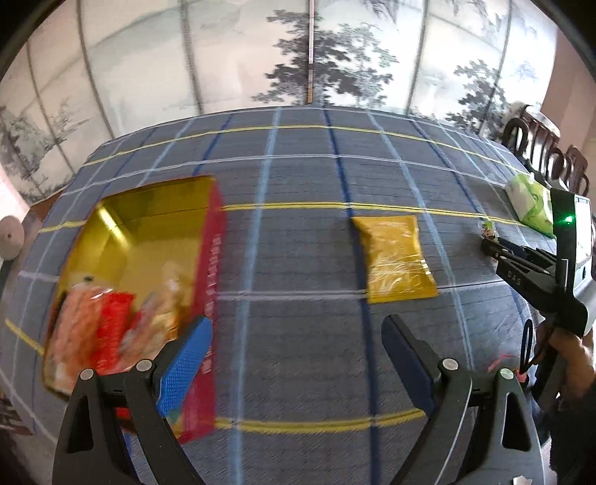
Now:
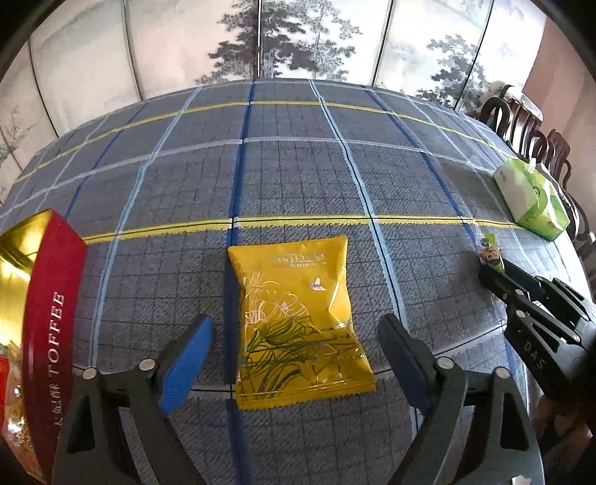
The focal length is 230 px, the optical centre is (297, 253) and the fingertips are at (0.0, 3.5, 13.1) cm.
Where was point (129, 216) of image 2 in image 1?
[265, 194]
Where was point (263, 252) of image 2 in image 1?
[374, 219]
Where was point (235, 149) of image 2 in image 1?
[334, 161]
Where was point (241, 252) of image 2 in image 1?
[361, 219]
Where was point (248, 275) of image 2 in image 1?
[370, 229]
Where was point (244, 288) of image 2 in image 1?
[368, 236]
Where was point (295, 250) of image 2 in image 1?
[390, 220]
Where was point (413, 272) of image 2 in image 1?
[450, 240]
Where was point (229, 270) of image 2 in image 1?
[353, 229]
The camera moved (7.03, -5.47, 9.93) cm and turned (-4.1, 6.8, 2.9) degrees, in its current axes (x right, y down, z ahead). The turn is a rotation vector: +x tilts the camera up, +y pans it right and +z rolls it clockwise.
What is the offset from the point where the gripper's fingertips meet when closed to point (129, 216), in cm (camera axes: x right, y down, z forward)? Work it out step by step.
Match in image 1: (265, 194)
Lens distortion: too large to triangulate
Depth ≈ 15.7 cm
Right of the camera ≈ -14.4 cm
Down from the camera ≈ -3.2 cm
From the fingertips = (right, down, depth) − fingertips = (-14.4, -3.2, 15.7) − (0.0, 3.5, 13.1) = (-14.4, -6.7, 2.6) cm
Would closing now pinch that exact spot? no
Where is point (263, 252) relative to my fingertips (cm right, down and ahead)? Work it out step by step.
Match in image 1: (374, 219)
Lens distortion: too large to triangulate
Depth ≈ 13.3 cm
Right of the camera = (x − centre x) × depth / focal length = (263 − 297) × 13.3 / 230 = -2.0 cm
Down from the camera = (y − centre y) × depth / focal length = (252 − 253) × 13.3 / 230 = -0.1 cm
From the fingertips = (right, down, depth) − fingertips = (-2.0, -0.1, 13.3) − (0.0, 3.5, 13.1) = (-2.0, -3.6, 0.2) cm
Would closing now pinch that exact spot? no
